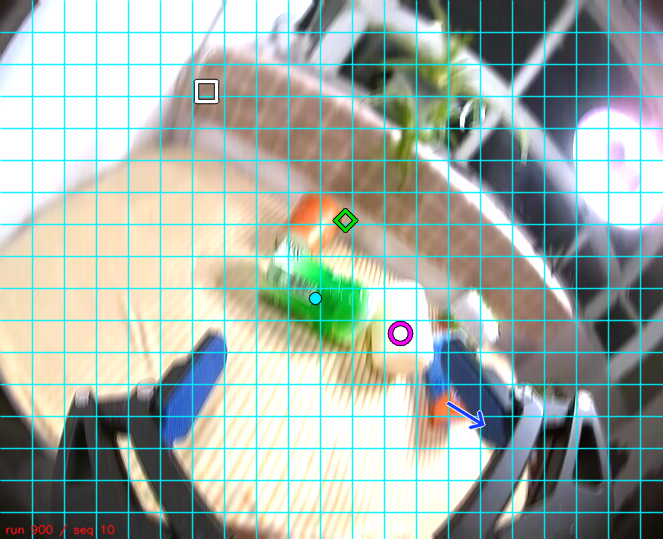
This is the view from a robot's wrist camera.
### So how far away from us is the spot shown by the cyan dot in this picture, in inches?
Depth: 10.4 inches.

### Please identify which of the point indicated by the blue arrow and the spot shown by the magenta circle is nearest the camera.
I'd say the point indicated by the blue arrow.

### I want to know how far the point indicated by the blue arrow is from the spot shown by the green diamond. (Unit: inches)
They're about 15.9 inches apart.

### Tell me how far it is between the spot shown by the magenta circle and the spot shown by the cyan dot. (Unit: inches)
It comes to 4.0 inches.

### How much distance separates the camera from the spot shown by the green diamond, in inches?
Maybe 17.5 inches.

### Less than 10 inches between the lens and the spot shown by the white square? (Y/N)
N

